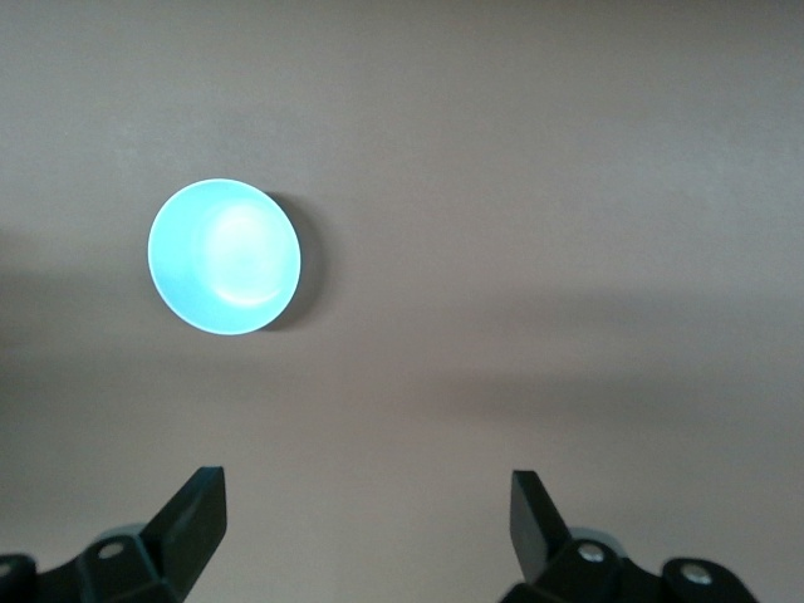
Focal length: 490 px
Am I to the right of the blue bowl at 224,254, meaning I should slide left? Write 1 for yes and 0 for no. 1
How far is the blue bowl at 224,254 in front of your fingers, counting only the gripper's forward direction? About 0.26 m
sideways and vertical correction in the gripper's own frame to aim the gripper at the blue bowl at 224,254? Left by 0.14 m, up by 0.07 m
